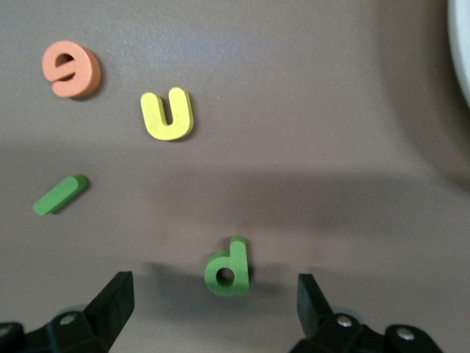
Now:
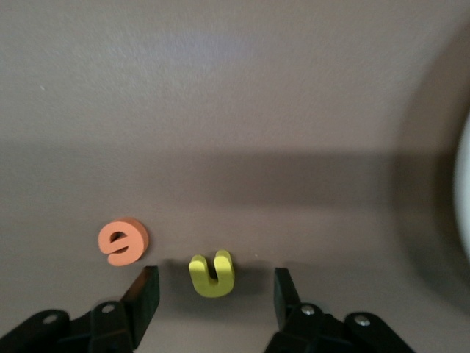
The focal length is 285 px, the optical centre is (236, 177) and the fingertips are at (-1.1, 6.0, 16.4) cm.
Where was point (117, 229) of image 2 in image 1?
[64, 51]
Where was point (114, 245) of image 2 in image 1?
[60, 71]
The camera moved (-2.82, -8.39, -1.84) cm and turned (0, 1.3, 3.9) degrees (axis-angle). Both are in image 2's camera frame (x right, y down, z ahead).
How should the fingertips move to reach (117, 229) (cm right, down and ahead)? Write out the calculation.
Same point in image 1: (64, 51)
Lens distortion: small
With the camera's turn undone = (64, 51) rotated by (0, -1.3, -3.9) degrees = (47, 62)
Parallax in y = 62 - 229 = -167 px
Pixels from centre = 62 - 177 = -115 px
Depth = (focal length * move down - pixels from centre * move ahead) / parallax = (285 * (-8.39) - (-115) * (-1.84)) / (-167) = (-2391.15 - 211.6) / (-167) = -2602.75 / (-167) = 15.6 cm
Right of the camera = (x - centre x) * depth / focal length = (117 - 236) * 15.6 / 285 = -6.5 cm
Down from the camera = (y - centre y) * depth / focal length = (229 - 177) * 15.6 / 285 = 2.8 cm
From the fingertips = (right, down, depth) - fingertips = (-6.5, 2.8, 15.6) - (-1.1, 6.0, 16.4) = (-5.4, -3.2, -0.8) cm
Between the fingers? no
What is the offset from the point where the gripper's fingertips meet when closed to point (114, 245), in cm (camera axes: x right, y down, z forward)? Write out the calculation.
Same point in image 1: (60, 71)
Lens distortion: small
With the camera's turn undone = (60, 71) rotated by (0, -1.3, -3.9) degrees = (44, 82)
Parallax in y = 82 - 245 = -163 px
Pixels from centre = 82 - 177 = -95 px
Depth = (focal length * move down - pixels from centre * move ahead) / parallax = (285 * (-8.39) - (-95) * (-1.84)) / (-163) = (-2391.15 - 174.8) / (-163) = -2565.95 / (-163) = 15.7 cm
Right of the camera = (x - centre x) * depth / focal length = (114 - 236) * 15.7 / 285 = -6.7 cm
Down from the camera = (y - centre y) * depth / focal length = (245 - 177) * 15.7 / 285 = 3.7 cm
From the fingertips = (right, down, depth) - fingertips = (-6.7, 3.7, 15.7) - (-1.1, 6.0, 16.4) = (-5.6, -2.3, -0.7) cm
Between the fingers? no
